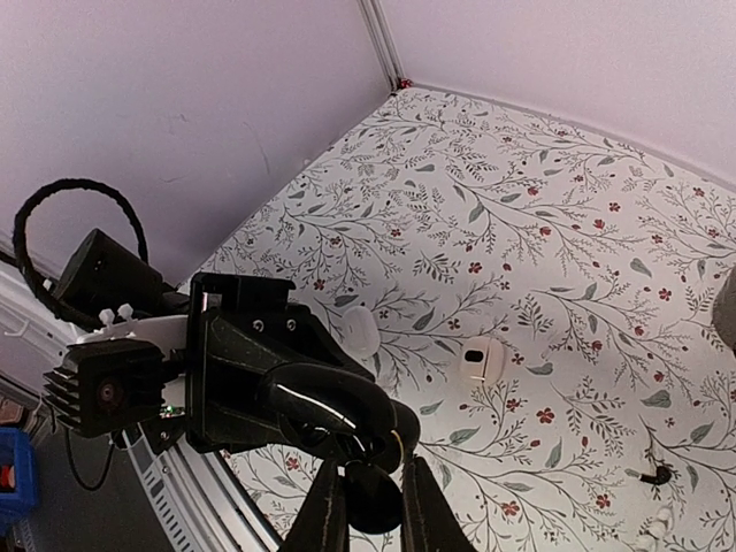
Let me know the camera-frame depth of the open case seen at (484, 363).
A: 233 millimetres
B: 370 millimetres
B
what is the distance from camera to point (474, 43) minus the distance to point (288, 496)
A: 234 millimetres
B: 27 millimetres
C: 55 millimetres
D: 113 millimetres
A
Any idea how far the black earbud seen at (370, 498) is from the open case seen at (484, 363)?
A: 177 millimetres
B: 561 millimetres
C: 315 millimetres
C
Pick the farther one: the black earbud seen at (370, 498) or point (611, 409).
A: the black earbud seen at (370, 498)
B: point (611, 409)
B
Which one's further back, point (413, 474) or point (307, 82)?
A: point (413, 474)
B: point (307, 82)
B
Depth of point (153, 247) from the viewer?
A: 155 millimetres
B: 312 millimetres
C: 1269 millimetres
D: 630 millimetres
D
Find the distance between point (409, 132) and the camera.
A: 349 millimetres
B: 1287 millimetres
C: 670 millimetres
C
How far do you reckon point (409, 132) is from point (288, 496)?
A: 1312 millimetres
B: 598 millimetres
B
